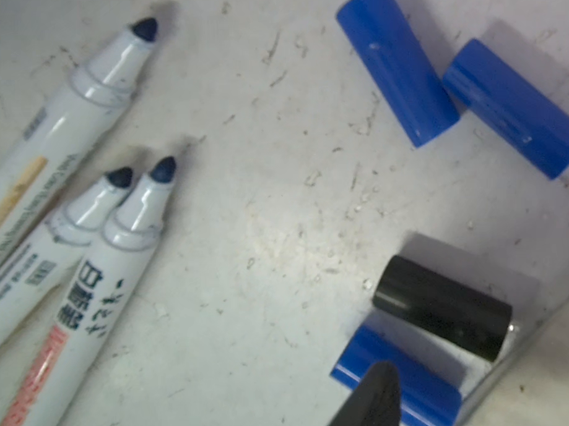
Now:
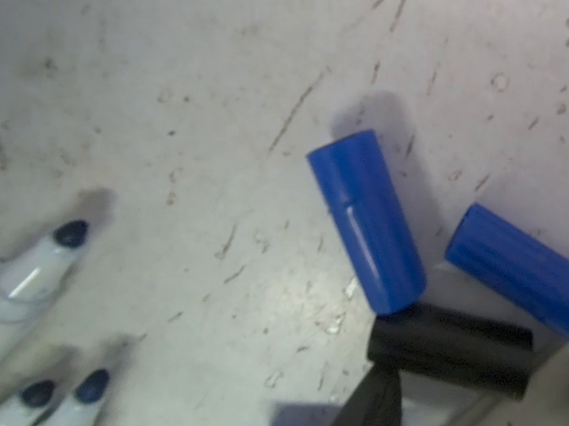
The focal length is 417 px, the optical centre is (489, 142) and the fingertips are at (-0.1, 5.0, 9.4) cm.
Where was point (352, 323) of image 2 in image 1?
[380, 124]
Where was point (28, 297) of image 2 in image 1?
[113, 84]
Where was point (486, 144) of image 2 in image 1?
out of view
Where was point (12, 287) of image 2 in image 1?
[101, 74]
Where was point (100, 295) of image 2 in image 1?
[168, 100]
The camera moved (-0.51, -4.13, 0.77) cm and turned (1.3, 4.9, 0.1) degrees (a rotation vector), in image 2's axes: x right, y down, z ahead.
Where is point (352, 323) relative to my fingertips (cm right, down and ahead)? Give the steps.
Match in image 1: (380, 124)
Lens distortion: small
Corrected for the turn = (380, 124) rotated by (-1.3, -4.9, -0.1) degrees = (341, 133)
Shift in y = 133 − 323 = -190 px
Pixels from centre = 133 − 142 = -9 px
Depth = (focal length × move down − pixels from centre × move ahead) ÷ shift = (417 × (-4.13) − (-9) × 0.77) ÷ (-190) = (-1722.21 − (-6.93)) ÷ (-190) = -1715.28 ÷ (-190) = 9.0 cm
Right of the camera ≈ -3.0 cm
Down from the camera ≈ 3.7 cm
Offset = (right, down, depth) − fingertips = (-3.0, 3.7, 9.0) − (-0.1, 5.0, 9.4) = (-2.9, -1.3, -0.4) cm
If I closed now, would that point be between the fingertips? maybe
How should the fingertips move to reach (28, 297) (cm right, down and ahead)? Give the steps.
Match in image 1: (113, 84)
Lens distortion: small
Corrected for the turn = (113, 84) rotated by (-1.3, -4.9, -0.1) degrees = (44, 90)
Shift in y = 90 − 297 = -207 px
Pixels from centre = 90 − 142 = -52 px
Depth = (focal length × move down − pixels from centre × move ahead) ÷ shift = (417 × (-4.13) − (-52) × 0.77) ÷ (-207) = (-1722.21 − (-40.04)) ÷ (-207) = -1682.17 ÷ (-207) = 8.1 cm
Right of the camera ≈ -9.0 cm
Down from the camera ≈ 2.8 cm
Offset = (right, down, depth) − fingertips = (-9.0, 2.8, 8.1) − (-0.1, 5.0, 9.4) = (-8.9, -2.2, -1.3) cm
If I closed now, would that point be between the fingertips? no
